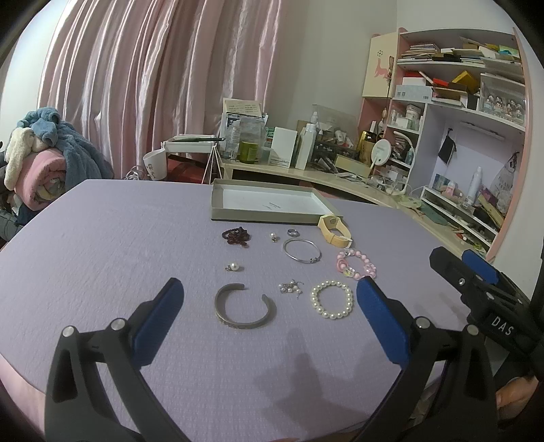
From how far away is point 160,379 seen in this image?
12.9 centimetres

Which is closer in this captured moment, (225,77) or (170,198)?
(170,198)

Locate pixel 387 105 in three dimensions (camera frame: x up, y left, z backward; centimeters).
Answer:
(73.5, -73.0, -101.5)

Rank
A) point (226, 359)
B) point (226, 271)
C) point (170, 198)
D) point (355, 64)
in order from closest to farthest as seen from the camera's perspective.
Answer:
point (226, 359), point (226, 271), point (170, 198), point (355, 64)

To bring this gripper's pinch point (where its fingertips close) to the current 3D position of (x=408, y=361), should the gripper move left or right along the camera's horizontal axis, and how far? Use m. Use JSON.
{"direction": "right", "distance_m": 0.049}

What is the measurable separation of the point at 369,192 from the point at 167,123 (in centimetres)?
113.7

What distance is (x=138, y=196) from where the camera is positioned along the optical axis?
435 mm

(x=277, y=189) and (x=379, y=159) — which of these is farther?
(x=379, y=159)

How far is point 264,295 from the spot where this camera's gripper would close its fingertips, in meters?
0.131

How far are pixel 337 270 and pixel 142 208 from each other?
40.7 centimetres

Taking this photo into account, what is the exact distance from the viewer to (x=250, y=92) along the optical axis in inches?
41.67

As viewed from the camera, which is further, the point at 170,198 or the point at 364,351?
the point at 170,198

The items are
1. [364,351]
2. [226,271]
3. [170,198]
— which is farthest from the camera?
[170,198]

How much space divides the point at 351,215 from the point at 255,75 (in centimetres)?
99.3

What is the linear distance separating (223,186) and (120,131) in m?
0.907

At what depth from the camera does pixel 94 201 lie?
0.370m

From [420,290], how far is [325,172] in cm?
89.1

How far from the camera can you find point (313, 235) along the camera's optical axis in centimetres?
42.1

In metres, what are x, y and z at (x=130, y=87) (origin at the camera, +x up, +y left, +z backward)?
(0.740, 0.773, -0.765)

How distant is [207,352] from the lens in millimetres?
170

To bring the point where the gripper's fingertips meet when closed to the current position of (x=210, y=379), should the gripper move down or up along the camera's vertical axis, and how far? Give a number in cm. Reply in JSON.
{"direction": "down", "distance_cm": 10.8}

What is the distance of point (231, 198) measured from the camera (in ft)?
1.678

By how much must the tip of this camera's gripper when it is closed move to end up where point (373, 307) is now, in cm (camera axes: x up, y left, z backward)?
(-0.7, -5.1, 4.2)

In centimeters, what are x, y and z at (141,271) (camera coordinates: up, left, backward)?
(-6.7, 17.9, -24.2)

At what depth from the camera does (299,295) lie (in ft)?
0.871

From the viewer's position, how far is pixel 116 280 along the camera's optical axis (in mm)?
214

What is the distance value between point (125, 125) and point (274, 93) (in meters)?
0.895
